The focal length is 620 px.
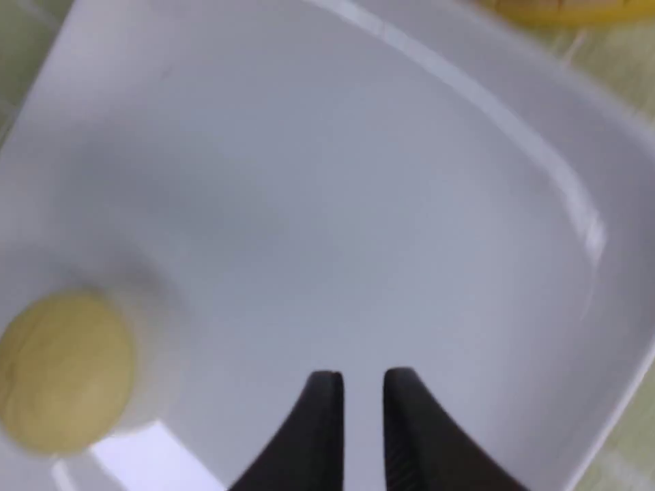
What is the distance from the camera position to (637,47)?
0.657 feet

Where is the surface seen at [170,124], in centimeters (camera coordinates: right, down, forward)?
(-6.3, -4.9, 25.1)

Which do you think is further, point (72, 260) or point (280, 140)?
point (72, 260)

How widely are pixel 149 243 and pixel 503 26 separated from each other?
0.15m

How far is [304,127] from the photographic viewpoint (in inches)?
8.98

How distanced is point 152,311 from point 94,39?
10.9cm

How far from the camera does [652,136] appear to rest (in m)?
0.20

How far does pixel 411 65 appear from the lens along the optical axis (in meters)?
0.21

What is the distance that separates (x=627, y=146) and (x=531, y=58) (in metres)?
0.04

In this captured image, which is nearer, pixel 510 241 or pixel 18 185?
pixel 510 241

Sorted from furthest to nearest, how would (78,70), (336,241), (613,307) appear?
(78,70), (336,241), (613,307)

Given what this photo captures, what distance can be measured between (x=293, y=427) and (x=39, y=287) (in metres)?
0.21

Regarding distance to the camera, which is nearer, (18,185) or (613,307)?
(613,307)

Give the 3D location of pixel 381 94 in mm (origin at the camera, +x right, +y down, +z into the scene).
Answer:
(19, -52, 214)

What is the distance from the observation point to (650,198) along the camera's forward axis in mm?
195

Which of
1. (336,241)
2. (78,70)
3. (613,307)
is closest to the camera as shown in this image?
(613,307)

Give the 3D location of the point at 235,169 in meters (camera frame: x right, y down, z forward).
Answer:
(-0.035, -0.029, 0.239)

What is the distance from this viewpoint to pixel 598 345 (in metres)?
0.20

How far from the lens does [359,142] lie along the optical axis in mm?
220

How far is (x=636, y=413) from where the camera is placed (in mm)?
192

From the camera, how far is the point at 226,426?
9.18 inches

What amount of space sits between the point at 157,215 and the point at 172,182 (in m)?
0.01

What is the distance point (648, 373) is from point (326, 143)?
13.1 centimetres
